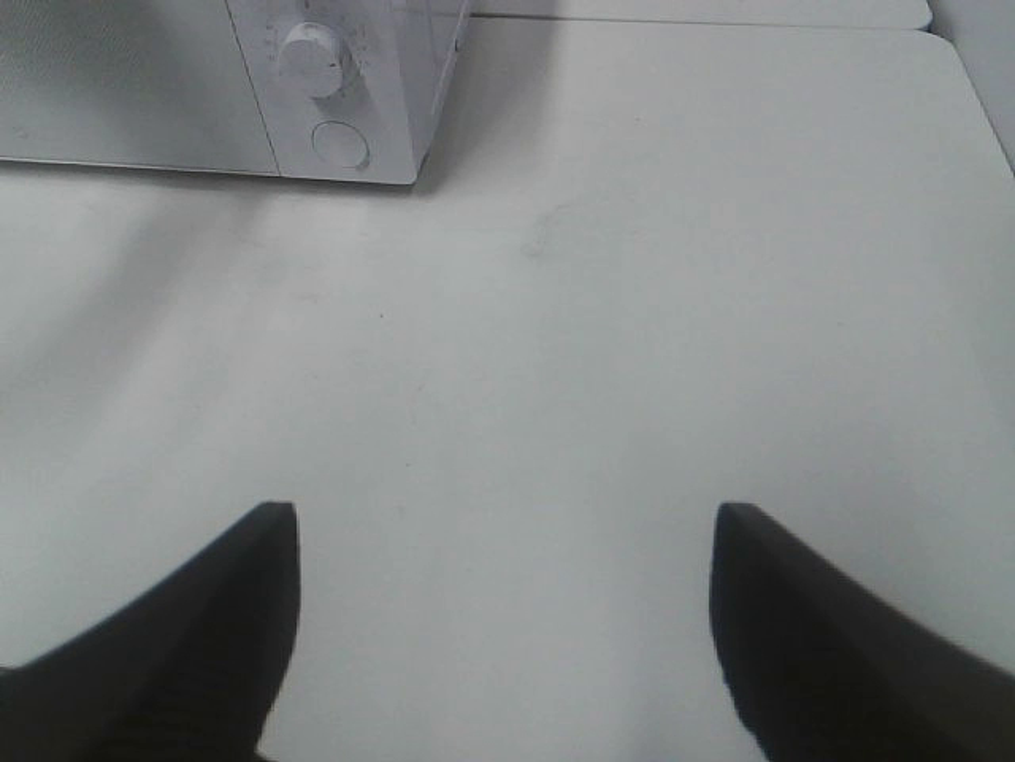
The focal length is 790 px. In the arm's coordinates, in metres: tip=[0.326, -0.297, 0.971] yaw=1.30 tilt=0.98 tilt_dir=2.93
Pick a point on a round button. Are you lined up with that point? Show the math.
Round button: at (340, 143)
Where the gripper would land, going straight down: below the picture
Error right in the picture ≈ -0.114 m
Error up in the picture ≈ 0.352 m
Picture right, in the arm's axes = (cos(yaw), sin(yaw)) = (cos(1.30), sin(1.30)) = (0.267, 0.964)
Picture up, in the arm's axes = (-sin(yaw), cos(yaw)) = (-0.964, 0.267)
Move = error right · picture right + error up · picture up = -0.114 · (0.267, 0.964) + 0.352 · (-0.964, 0.267) = (-0.370, -0.016) m
New position = tip + move = (0.326, -0.297) + (-0.370, -0.016) = (-0.044, -0.313) m
Length of the move = √((-0.370)² + (-0.016)²) = 0.370 m
Lined up (within 0.02 m)? 0.370 ≥ 0.02, so no
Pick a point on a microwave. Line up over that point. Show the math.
Microwave: at (283, 88)
Where the gripper would land, going straight down: below the picture
Error right in the picture ≈ -0.140 m
Error up in the picture ≈ 0.359 m
Picture right, in the arm's axes = (cos(yaw), sin(yaw)) = (cos(1.30), sin(1.30)) = (0.267, 0.964)
Picture up, in the arm's axes = (-sin(yaw), cos(yaw)) = (-0.964, 0.267)
Move = error right · picture right + error up · picture up = -0.140 · (0.267, 0.964) + 0.359 · (-0.964, 0.267) = (-0.383, -0.039) m
New position = tip + move = (0.326, -0.297) + (-0.383, -0.039) = (-0.057, -0.336) m
Length of the move = √((-0.383)² + (-0.039)²) = 0.385 m
Lined up before moving (within 0.02 m)? 0.385 ≥ 0.02, so no
